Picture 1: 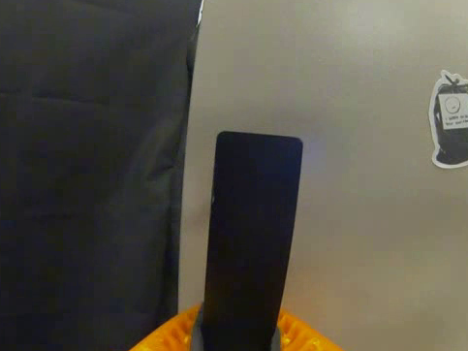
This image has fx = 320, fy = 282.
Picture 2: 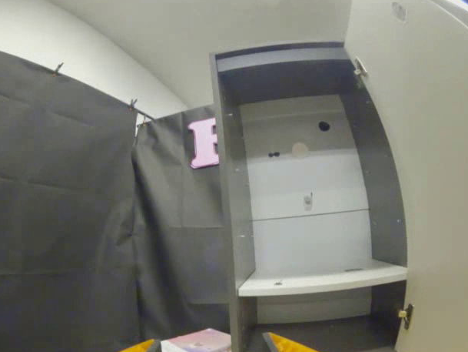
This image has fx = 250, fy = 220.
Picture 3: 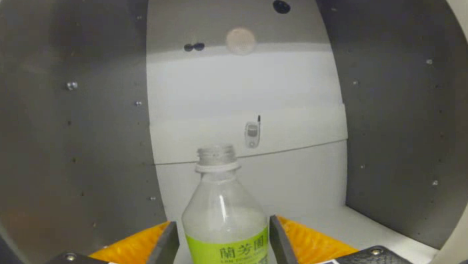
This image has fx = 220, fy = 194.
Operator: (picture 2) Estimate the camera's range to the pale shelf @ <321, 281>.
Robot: 449mm
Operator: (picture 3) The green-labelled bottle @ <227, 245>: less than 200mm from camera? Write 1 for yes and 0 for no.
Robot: 1
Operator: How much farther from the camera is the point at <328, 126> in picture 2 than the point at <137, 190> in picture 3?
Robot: 536mm
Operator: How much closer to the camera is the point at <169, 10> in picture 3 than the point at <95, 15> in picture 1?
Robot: 340mm
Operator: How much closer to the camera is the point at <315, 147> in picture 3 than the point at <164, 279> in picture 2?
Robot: 635mm
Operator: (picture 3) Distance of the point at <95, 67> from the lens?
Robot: 175mm
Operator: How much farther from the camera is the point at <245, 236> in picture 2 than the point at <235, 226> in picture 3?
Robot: 464mm
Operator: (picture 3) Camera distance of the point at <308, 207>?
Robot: 397mm
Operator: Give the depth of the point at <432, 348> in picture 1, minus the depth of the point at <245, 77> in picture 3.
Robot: -239mm
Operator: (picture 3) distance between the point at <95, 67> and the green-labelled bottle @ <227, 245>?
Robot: 216mm
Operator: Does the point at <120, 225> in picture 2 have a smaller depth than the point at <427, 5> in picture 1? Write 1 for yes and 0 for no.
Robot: 0
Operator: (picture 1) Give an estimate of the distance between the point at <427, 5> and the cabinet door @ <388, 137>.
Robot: 95mm
